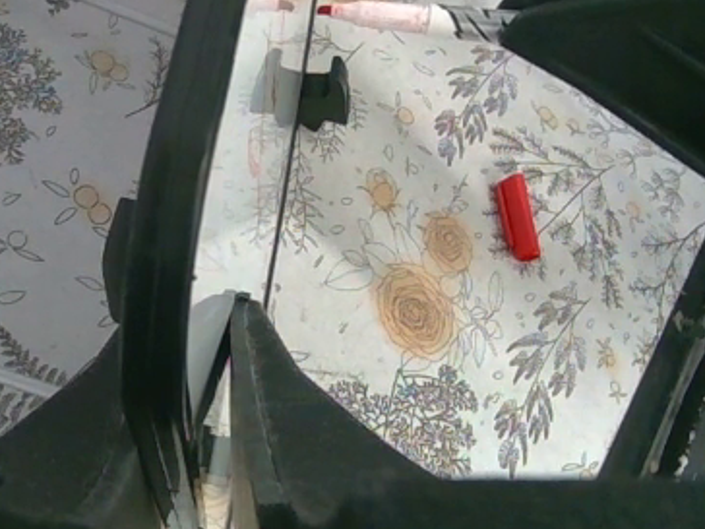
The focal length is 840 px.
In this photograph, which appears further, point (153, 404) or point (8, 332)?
point (8, 332)

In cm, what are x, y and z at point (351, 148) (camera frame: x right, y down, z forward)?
(-0.2, -5.2, 37.1)

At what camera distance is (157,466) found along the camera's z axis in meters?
0.096

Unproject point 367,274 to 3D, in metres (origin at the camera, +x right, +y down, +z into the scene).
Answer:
(0.004, 0.004, 0.350)

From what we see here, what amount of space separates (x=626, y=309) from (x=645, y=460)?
0.073 metres

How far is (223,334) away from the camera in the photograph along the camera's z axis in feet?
0.430

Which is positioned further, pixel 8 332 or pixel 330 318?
pixel 330 318

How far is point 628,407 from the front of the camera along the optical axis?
41.3 centimetres

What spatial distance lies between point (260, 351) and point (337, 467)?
0.037 m

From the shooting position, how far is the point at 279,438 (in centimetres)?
8.5

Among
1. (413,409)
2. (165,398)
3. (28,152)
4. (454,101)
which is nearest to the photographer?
(165,398)

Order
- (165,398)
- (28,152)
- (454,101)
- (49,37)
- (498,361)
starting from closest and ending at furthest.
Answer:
(165,398) → (28,152) → (49,37) → (498,361) → (454,101)

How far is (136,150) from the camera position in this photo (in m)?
0.307

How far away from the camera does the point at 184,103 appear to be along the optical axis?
0.078m

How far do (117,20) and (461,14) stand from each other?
5.84 inches

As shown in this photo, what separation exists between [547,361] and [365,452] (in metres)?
0.320

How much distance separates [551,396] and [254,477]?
325mm

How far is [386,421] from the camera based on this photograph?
330 millimetres

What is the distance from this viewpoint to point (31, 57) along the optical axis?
29.4 cm

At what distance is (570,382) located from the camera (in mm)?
394

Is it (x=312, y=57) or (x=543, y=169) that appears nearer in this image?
(x=312, y=57)

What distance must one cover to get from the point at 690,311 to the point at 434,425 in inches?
7.63

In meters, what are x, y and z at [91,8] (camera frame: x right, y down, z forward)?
(-0.105, -0.103, 0.318)
